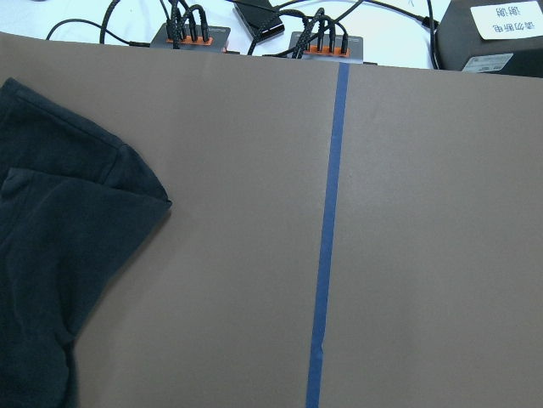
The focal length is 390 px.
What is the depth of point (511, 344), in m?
0.305
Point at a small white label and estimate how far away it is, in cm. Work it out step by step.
Pixel: (485, 63)
Endpoints: (465, 65), (507, 61)
Size in pixels = √((507 − 465)² + (65 − 61)²) = 42 px
True size ≈ 4.9 cm
Distance from the camera = focal length × true size / size in pixels = 390 × 4.9 / 42 = 45.5 cm
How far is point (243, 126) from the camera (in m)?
0.376
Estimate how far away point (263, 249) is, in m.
0.336
